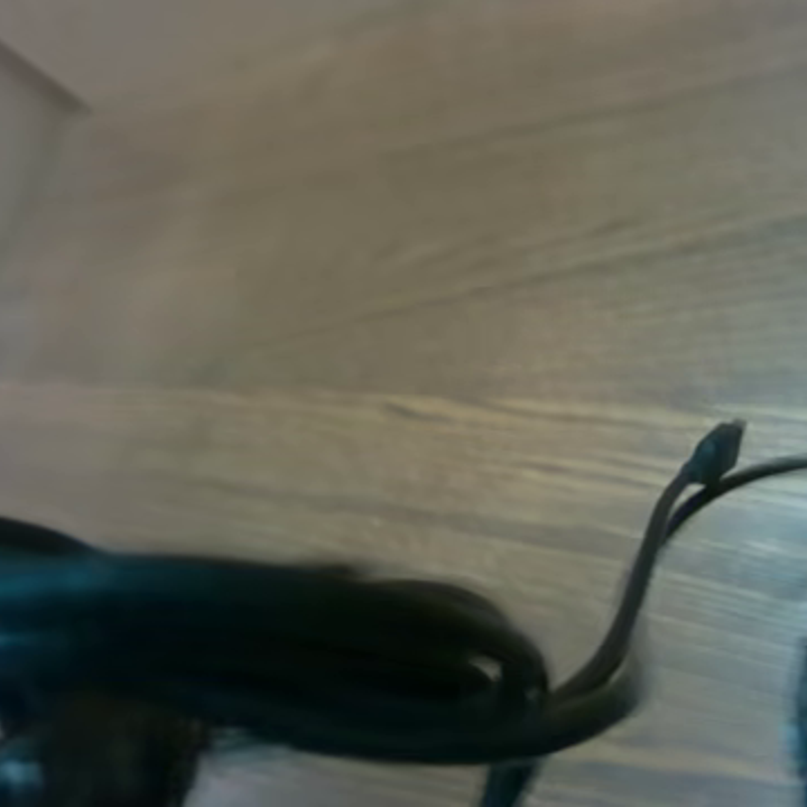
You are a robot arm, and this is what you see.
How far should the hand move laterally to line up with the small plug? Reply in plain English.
The off-center distance of the small plug from the gripper centerline is 10.1 cm right.

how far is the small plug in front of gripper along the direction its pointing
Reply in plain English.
The approach depth from the fingertips to the small plug is about 25.4 cm.

